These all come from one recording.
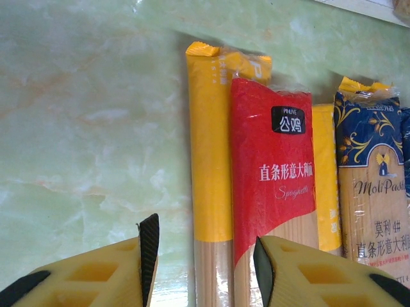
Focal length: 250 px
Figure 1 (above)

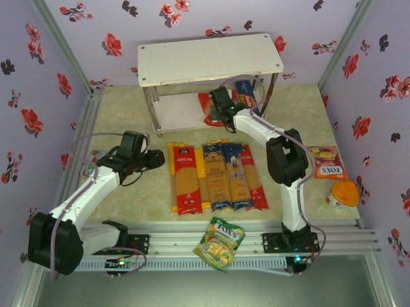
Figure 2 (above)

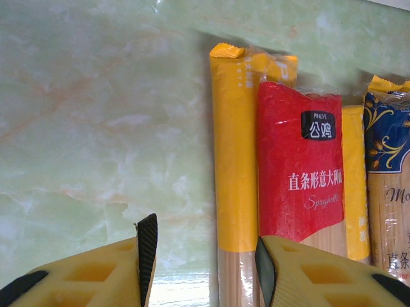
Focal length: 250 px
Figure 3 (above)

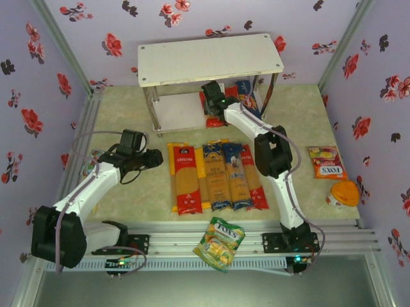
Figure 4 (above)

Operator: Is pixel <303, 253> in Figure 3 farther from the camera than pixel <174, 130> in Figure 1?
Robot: nope
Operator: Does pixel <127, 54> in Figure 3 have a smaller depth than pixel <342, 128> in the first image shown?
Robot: yep
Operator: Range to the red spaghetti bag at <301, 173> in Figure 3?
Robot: 17.2 centimeters
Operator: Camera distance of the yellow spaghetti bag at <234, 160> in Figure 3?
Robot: 18.4 centimeters
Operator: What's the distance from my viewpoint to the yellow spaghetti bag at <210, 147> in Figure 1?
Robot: 19.2 centimeters
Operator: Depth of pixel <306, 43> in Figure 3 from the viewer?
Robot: 24.4 centimeters
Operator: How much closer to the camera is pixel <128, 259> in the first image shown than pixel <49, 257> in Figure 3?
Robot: 9.3 centimeters
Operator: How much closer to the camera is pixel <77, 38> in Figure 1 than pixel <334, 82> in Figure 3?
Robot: 7.3 centimeters
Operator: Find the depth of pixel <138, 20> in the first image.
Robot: 20.0 centimeters
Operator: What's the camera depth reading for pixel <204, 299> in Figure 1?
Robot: 19.3 centimeters
